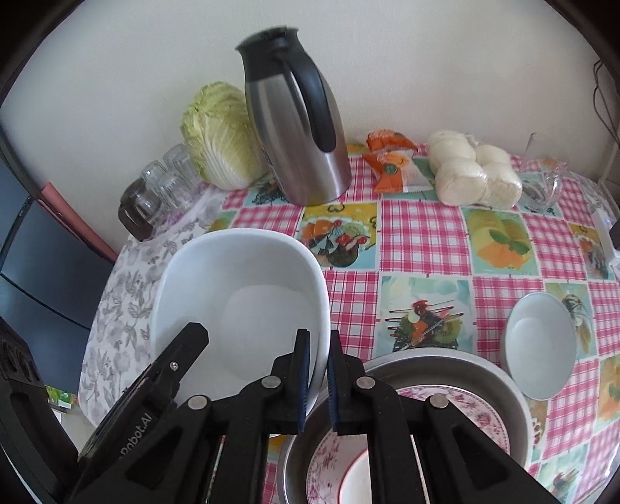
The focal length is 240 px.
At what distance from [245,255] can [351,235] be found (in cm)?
20.4

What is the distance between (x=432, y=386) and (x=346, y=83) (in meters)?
0.484

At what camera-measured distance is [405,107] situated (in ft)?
1.178

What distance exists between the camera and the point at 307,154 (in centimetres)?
29.3

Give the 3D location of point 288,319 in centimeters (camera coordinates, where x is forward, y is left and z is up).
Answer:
(15.8, 1.7, -3.1)

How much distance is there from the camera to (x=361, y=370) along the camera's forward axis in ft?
0.287

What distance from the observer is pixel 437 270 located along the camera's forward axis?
267mm

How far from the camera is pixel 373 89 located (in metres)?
0.342

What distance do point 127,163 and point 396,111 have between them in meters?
0.801

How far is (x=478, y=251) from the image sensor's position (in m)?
0.260

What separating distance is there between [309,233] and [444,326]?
220 millimetres

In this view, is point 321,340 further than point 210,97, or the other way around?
point 210,97

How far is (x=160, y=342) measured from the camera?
122 mm

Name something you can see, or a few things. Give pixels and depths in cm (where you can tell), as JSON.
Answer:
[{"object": "checked tablecloth", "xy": [426, 232], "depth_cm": 29.2}, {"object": "small white bowl", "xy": [541, 345]}, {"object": "pink floral plate", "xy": [481, 417], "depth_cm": 14.0}, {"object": "napa cabbage", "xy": [221, 135], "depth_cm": 30.4}, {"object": "metal basin", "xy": [446, 366], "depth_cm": 16.6}, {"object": "steel thermos jug", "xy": [298, 132], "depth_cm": 26.4}]

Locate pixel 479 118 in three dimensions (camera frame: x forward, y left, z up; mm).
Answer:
(321, -339, 320)

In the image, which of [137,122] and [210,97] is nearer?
[210,97]

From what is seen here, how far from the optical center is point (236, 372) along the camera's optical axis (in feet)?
0.498

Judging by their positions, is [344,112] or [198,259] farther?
[344,112]
